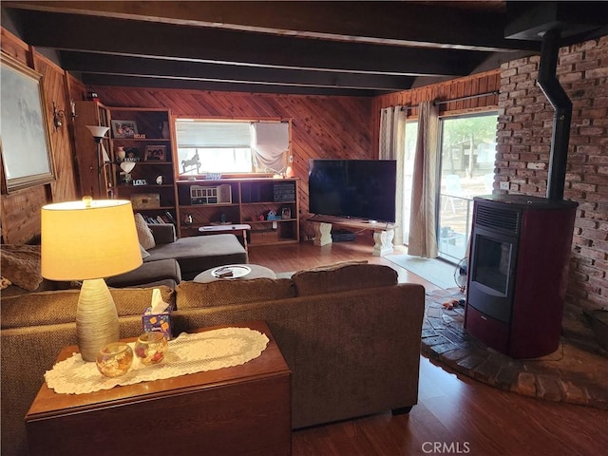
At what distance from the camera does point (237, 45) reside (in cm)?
343

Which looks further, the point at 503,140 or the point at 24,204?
the point at 503,140

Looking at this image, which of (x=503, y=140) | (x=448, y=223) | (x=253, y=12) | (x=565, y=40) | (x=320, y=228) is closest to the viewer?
(x=253, y=12)

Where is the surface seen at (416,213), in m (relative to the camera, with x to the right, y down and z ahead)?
(1.51, -0.20, 5.25)

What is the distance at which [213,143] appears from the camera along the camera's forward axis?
5.96 meters

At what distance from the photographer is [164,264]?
3.58 meters

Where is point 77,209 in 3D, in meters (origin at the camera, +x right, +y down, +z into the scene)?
(-0.85, -0.07, 1.46)

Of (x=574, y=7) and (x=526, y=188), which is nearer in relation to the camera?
(x=574, y=7)

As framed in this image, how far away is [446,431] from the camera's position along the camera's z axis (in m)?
2.12

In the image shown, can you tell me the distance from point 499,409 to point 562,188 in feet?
5.62

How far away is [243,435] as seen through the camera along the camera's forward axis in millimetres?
1528

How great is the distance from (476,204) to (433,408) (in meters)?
1.49

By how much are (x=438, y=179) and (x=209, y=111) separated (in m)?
3.41

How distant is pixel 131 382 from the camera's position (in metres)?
1.44

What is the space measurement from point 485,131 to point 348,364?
3474 millimetres

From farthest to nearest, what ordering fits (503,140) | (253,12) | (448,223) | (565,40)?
(448,223) > (503,140) > (565,40) > (253,12)

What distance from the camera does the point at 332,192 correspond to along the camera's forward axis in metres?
5.79

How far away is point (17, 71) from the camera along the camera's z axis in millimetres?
2654

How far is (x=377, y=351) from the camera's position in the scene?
212 centimetres

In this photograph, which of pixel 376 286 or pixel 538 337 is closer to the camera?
pixel 376 286

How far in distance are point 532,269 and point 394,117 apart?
140 inches

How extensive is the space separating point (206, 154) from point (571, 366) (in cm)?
511

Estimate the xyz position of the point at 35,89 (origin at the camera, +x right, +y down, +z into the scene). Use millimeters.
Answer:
(-2064, -1063, 3006)
